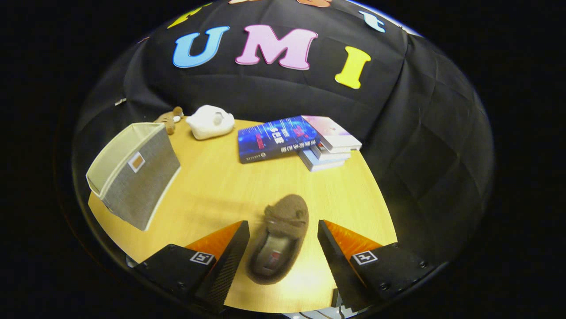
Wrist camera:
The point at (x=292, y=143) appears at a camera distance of 44 cm.
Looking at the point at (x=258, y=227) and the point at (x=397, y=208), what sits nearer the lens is the point at (x=258, y=227).
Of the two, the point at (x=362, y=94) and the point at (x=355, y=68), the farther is the point at (x=362, y=94).
